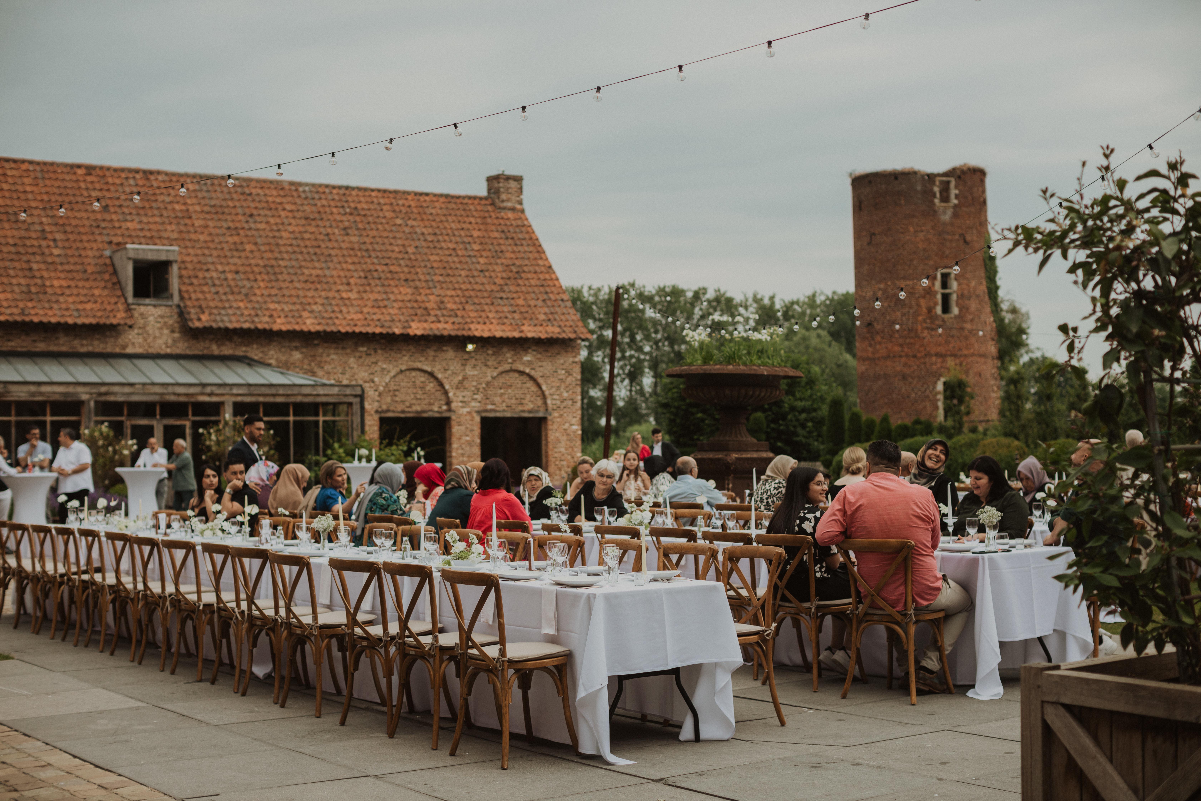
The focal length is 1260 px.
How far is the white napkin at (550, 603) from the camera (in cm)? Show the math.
Edges: (549, 580), (549, 634)
Actual size ≈ 26.8 cm
Size in the image = 634 − 580 = 54 px
Depth = focal length × actual size / size in the image = 1260 × 26.8 / 54 = 625.3 cm
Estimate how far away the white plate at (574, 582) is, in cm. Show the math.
Edges: (552, 581), (604, 580)
Actual size ≈ 26.3 cm
Size in the image = √((604 − 552)² + (581 − 580)²) = 52 px
Depth = focal length × actual size / size in the image = 1260 × 26.3 / 52 = 637.3 cm
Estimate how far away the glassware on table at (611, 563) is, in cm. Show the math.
Edges: (611, 544), (611, 584)
Actual size ≈ 20.5 cm
Size in the image = 584 − 544 = 40 px
Depth = focal length × actual size / size in the image = 1260 × 20.5 / 40 = 645.8 cm
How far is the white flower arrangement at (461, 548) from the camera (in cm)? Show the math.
Edges: (449, 548), (484, 549)
Actual size ≈ 20.3 cm
Size in the image = √((484 − 449)² + (549 − 548)²) = 35 px
Depth = focal length × actual size / size in the image = 1260 × 20.3 / 35 = 730.8 cm
